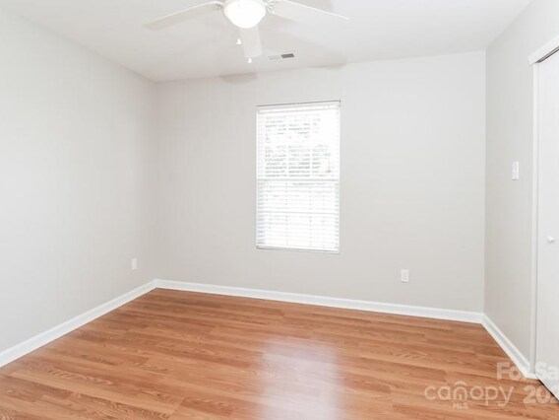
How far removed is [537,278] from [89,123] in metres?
3.90

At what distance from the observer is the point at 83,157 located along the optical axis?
2971mm

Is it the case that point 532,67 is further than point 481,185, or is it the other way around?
point 481,185

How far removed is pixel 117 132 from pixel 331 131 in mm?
2292

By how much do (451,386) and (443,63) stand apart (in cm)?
280

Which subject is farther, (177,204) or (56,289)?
(177,204)

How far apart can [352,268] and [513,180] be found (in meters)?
1.64

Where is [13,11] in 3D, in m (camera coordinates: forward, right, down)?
(2.34, -1.96, -1.46)

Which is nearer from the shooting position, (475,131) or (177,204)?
(475,131)

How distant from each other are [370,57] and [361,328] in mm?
2624

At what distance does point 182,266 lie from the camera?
395 cm

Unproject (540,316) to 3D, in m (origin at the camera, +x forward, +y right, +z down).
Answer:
(2.05, 1.73, 0.71)

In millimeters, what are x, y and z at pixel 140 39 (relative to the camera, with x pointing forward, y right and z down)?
(2803, -1237, -1509)

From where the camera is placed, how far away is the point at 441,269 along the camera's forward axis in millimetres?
3116

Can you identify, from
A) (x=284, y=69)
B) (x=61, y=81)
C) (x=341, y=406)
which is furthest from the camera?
(x=284, y=69)

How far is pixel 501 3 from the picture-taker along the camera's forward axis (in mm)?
2181

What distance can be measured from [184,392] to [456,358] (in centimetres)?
199

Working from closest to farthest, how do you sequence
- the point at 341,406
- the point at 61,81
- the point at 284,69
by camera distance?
the point at 341,406
the point at 61,81
the point at 284,69

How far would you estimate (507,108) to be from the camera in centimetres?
249

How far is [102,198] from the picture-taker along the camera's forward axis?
10.6ft

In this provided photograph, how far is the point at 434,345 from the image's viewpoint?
258cm

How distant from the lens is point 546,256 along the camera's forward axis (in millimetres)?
1997

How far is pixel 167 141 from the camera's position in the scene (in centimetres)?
393
